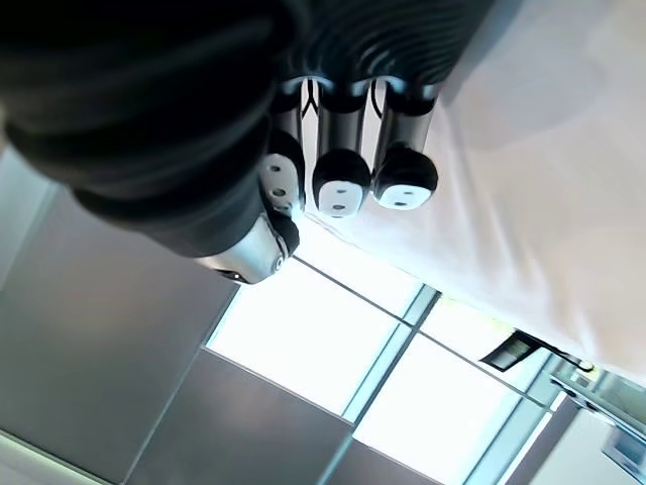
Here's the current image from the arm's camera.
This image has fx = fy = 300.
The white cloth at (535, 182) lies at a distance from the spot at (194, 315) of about one thousand nine hundred sixty millimetres.
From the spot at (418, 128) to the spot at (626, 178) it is ninety-five millimetres.
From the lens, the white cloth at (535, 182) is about one hundred forty-eight millimetres away.
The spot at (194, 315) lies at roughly one thousand eight hundred sixty-eight millimetres from the camera.
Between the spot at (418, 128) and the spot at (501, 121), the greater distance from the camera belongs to the spot at (501, 121).
